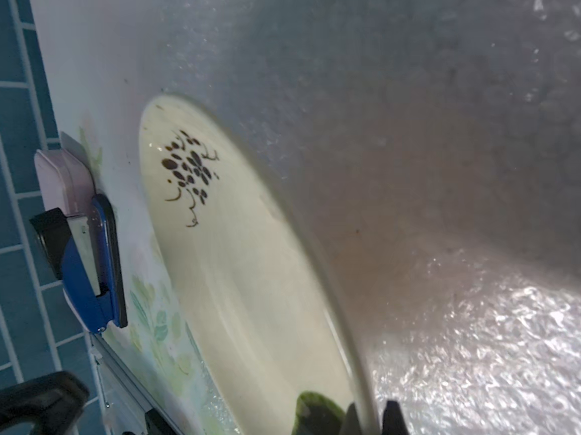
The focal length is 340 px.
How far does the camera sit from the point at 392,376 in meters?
0.162

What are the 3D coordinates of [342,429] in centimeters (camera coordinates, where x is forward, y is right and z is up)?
(8.1, 1.3, -4.8)

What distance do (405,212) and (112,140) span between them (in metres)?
0.309

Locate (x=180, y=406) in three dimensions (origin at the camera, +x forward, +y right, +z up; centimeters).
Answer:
(39.9, -11.3, -19.1)

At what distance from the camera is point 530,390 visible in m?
0.112

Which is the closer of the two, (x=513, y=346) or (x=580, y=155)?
(x=580, y=155)

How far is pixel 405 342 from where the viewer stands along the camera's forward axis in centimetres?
15.1

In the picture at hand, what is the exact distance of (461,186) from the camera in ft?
0.381

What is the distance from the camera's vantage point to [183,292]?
7.21 inches

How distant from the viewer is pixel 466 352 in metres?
0.128

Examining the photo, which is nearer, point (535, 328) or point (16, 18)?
point (535, 328)

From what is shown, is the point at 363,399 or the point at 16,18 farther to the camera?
the point at 16,18

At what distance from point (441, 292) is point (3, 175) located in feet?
1.848

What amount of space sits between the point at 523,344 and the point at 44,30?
513 millimetres

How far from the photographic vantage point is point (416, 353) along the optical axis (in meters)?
0.148

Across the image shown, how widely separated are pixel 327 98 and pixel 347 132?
18 millimetres

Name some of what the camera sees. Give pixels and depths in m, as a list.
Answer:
- blue stapler (98, 270): 0.424 m
- plate (244, 275): 0.153 m

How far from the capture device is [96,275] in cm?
42.5
